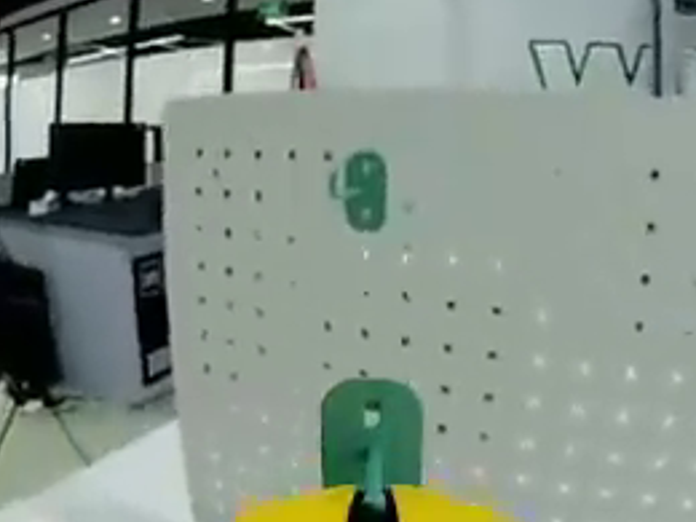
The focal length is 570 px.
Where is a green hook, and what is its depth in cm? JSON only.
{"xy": [362, 191], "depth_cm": 32.1}
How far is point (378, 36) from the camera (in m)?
2.568
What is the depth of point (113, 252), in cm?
204.1
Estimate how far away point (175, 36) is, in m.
4.004
